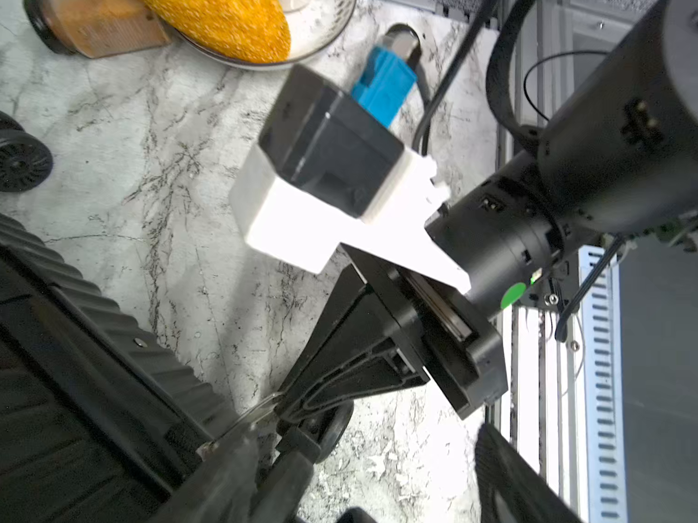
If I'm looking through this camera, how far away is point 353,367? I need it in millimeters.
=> approximately 147 millimeters
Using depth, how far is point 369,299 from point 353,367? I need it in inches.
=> approximately 1.3 inches
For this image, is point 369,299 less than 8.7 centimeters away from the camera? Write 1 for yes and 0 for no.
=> 0
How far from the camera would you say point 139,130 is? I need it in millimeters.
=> approximately 306 millimeters
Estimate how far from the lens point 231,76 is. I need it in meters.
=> approximately 0.330 meters
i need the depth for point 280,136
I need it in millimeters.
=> approximately 77 millimeters
